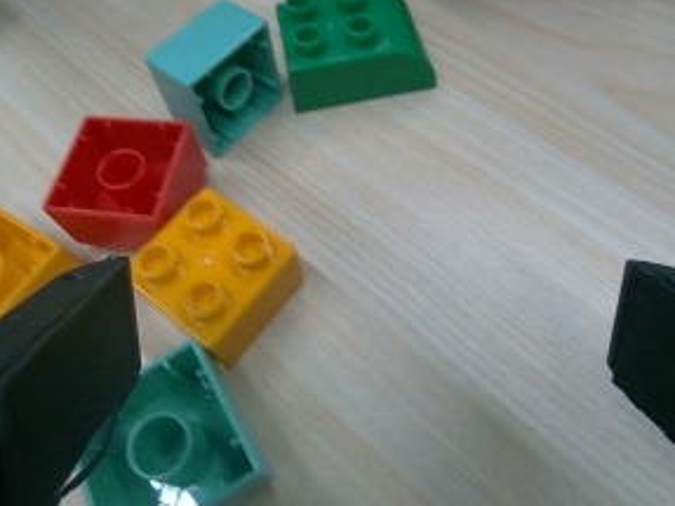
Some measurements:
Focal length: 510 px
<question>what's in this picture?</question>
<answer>Several colourful toy building bricks lie on a pale wood-grain surface, with dark gripper fingers at the left and right edges.</answer>
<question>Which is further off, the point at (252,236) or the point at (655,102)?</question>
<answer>the point at (655,102)</answer>
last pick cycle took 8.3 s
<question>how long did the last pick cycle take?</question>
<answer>8.3 s</answer>
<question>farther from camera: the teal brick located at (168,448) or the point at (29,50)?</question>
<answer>the point at (29,50)</answer>
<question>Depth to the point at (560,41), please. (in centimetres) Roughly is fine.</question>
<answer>~18 cm</answer>
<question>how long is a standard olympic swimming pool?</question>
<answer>50 metres</answer>
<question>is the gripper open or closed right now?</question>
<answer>open</answer>
